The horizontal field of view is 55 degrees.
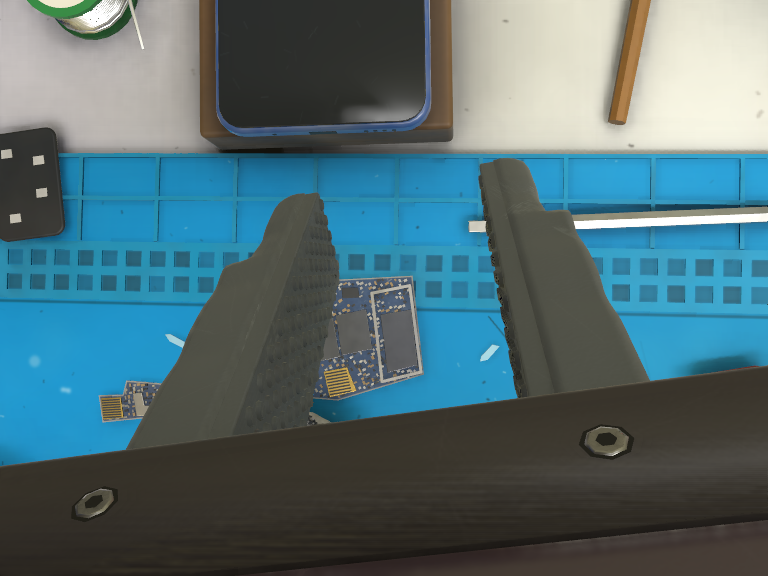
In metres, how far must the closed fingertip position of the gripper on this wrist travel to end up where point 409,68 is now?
0.071

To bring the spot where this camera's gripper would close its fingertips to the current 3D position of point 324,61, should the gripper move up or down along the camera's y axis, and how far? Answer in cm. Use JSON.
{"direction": "up", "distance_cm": 5.6}

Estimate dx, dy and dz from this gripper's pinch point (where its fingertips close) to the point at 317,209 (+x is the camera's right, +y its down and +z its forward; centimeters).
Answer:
(-2.2, -0.2, -0.8)

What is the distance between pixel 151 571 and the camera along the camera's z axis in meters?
0.064

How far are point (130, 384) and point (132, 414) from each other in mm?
11

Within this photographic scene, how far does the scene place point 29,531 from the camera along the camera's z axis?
2.84 inches

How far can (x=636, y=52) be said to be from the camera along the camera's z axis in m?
0.249

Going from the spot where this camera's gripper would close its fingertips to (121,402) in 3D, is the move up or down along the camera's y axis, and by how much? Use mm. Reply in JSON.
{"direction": "down", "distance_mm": 58}

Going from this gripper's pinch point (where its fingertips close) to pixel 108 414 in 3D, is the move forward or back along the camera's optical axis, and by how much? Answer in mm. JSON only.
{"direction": "forward", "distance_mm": 80}

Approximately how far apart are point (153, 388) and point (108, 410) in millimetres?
18

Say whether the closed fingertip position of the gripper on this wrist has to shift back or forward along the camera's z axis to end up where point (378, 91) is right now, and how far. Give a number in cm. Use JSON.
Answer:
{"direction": "forward", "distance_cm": 4.8}

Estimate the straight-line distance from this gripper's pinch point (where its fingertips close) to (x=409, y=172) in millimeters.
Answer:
77

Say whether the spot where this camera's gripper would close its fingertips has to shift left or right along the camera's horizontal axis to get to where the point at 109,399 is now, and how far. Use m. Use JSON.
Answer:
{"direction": "left", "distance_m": 0.104}

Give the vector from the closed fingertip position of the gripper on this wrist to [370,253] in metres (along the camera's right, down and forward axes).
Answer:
(-0.010, 0.005, 0.073)

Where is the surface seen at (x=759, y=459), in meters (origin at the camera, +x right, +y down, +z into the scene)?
(0.032, 0.014, 0.062)

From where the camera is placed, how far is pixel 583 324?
10.4 centimetres

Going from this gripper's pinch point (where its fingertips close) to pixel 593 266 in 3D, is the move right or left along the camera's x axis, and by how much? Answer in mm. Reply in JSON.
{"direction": "right", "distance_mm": 28}

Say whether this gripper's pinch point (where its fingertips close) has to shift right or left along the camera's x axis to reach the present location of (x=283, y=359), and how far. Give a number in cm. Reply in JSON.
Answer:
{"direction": "left", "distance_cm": 2.3}

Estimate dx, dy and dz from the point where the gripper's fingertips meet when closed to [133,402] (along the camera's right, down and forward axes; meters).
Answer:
(-0.096, 0.058, 0.079)
